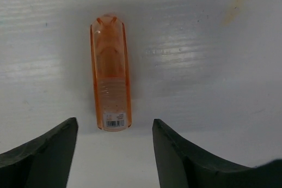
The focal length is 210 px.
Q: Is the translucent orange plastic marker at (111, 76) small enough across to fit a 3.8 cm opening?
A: yes
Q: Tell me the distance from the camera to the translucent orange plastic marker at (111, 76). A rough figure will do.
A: 14 cm
